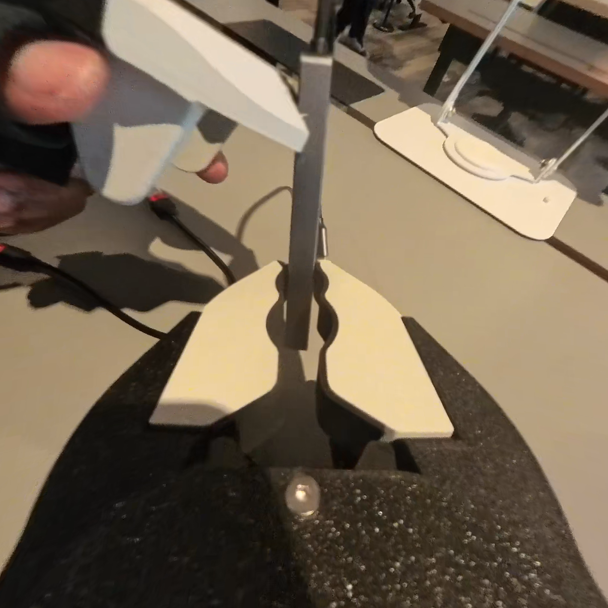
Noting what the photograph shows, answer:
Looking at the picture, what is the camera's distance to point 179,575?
4.3 centimetres

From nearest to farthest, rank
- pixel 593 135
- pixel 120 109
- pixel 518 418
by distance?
1. pixel 120 109
2. pixel 518 418
3. pixel 593 135

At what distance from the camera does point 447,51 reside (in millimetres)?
1266

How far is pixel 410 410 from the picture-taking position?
0.07 m

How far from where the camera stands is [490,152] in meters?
0.36

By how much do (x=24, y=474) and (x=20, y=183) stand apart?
0.404 ft

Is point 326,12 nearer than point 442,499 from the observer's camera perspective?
No

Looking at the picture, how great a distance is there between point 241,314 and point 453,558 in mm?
69

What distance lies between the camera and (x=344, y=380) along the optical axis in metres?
0.07

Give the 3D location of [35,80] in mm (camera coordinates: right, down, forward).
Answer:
(-63, -53, 67)

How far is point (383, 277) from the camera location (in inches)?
9.27

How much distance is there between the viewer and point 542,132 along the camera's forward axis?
2461mm

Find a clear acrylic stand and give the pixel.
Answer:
(478, 172)

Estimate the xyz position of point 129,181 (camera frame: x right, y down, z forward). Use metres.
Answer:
(-0.055, -0.039, 0.093)

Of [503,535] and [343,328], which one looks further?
[343,328]

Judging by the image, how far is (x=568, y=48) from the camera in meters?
1.17

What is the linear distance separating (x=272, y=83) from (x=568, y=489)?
253mm

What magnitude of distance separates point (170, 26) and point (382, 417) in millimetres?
101
